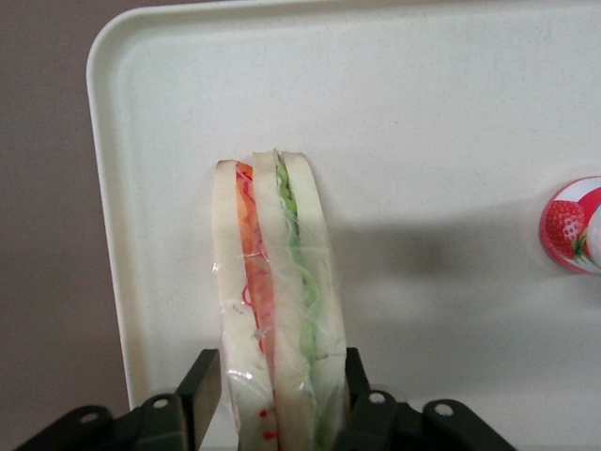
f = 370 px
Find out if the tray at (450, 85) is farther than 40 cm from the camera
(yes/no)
no
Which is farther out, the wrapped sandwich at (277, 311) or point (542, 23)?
For the wrapped sandwich at (277, 311) versus point (542, 23), the deeper object is point (542, 23).
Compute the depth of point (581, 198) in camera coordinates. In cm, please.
In this image, the depth of point (581, 198) is roughly 17.0 cm.
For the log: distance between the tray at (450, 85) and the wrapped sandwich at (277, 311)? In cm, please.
A straight line from the tray at (450, 85) to the wrapped sandwich at (277, 311) would be 14.1 cm long.
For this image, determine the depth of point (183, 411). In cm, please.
The distance between the camera and point (183, 411) comes out to 11.1 cm.
